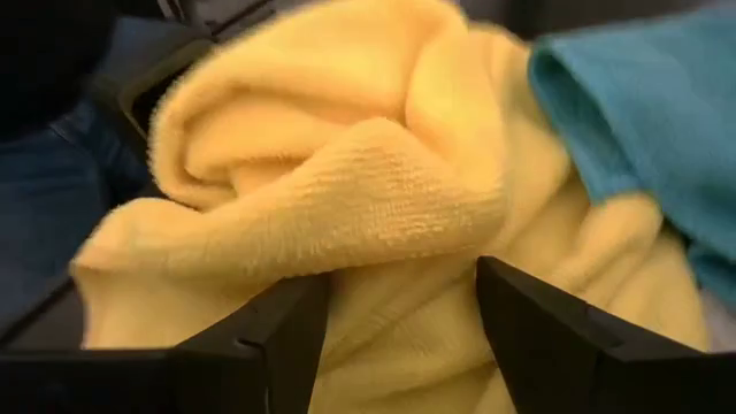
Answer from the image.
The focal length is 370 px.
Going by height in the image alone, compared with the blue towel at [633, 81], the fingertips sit lower.
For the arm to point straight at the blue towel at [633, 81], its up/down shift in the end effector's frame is 0.053 m up.
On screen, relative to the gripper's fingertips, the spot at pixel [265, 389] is lower.
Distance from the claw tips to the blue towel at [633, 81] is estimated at 0.087 m.
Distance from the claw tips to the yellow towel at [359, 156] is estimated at 0.042 m.
